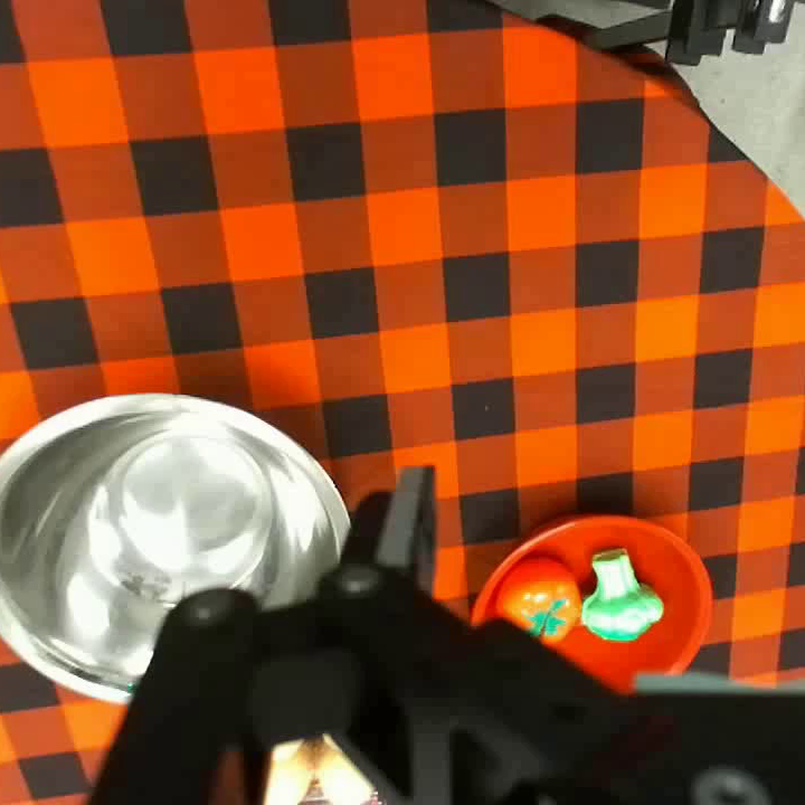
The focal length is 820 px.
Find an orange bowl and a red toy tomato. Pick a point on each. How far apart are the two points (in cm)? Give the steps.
Orange bowl: at (669, 568), depth: about 57.7 cm
Red toy tomato: at (540, 602), depth: about 54.5 cm
Difference across the image: about 9.3 cm
Depth difference = 57.7 - 54.5 = 3.2 cm
Straight-line distance = sqrt(difference across the image^2 + depth difference^2) = sqrt(9.3^2 + 3.2^2) = 9.8 cm
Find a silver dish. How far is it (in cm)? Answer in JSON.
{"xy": [152, 499], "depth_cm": 50.1}
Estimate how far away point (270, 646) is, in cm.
10.6
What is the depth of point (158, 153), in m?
0.443
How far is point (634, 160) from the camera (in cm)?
48.6
